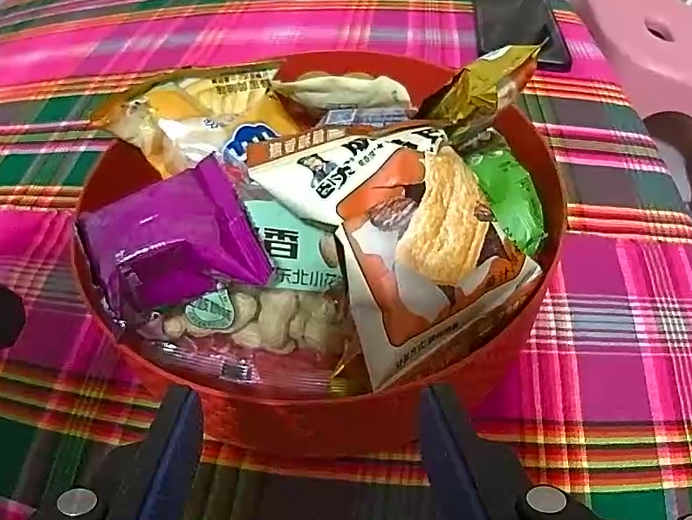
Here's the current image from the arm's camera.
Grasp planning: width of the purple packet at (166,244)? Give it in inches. 2.2 in
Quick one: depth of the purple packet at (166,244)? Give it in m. 0.171 m
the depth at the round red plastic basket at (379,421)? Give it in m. 0.166 m
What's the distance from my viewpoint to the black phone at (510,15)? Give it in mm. 416 mm
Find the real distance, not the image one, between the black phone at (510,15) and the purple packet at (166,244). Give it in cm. 39.2 cm
